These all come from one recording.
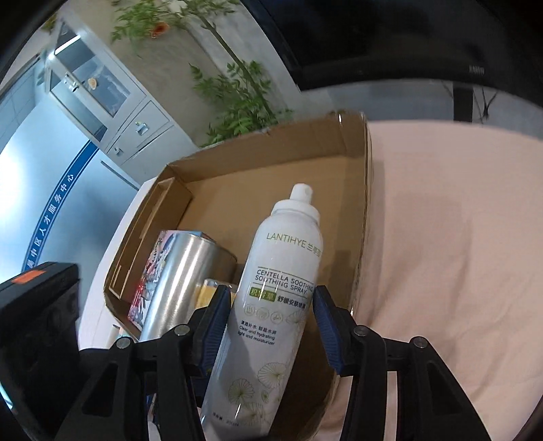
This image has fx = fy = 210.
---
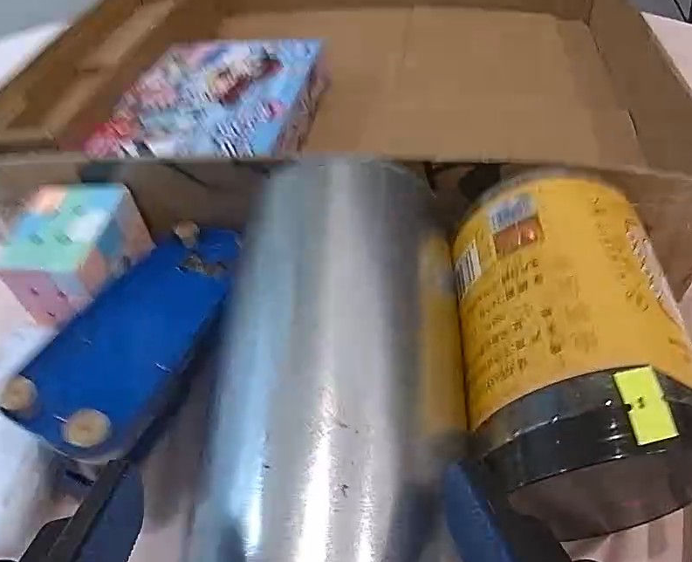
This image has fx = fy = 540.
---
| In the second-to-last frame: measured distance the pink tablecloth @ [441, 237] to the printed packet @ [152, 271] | 0.436 meters |
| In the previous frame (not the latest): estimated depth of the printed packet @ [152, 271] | 0.328 meters |
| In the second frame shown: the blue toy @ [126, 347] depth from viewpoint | 0.207 meters |
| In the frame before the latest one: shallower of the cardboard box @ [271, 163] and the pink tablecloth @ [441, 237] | the pink tablecloth |
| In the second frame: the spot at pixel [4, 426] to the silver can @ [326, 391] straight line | 0.170 meters |
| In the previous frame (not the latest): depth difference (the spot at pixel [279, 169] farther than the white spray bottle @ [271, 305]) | 0.238 meters |
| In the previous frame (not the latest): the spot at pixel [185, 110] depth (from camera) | 0.705 meters |
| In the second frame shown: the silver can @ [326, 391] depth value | 0.145 meters |
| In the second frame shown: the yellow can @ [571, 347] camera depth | 0.146 meters |
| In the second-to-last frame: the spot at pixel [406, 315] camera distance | 0.165 meters |
